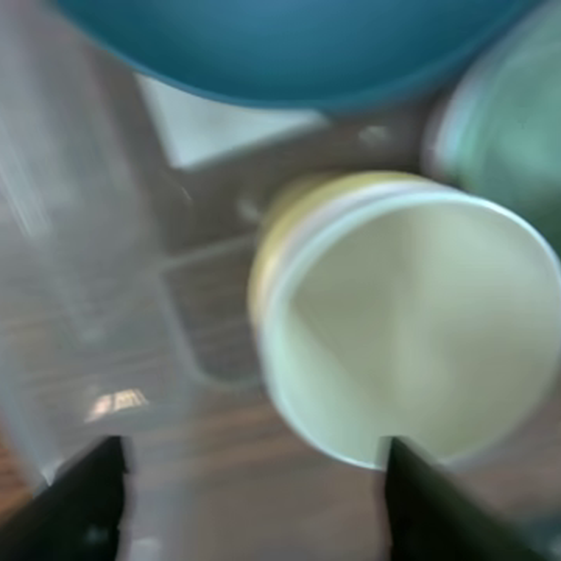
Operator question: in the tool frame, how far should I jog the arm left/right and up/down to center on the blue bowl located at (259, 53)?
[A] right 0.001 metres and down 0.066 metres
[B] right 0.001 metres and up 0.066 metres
[B]
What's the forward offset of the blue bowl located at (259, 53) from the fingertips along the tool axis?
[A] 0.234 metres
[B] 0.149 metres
[B]
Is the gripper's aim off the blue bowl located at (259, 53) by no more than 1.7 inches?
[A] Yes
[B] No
[B]
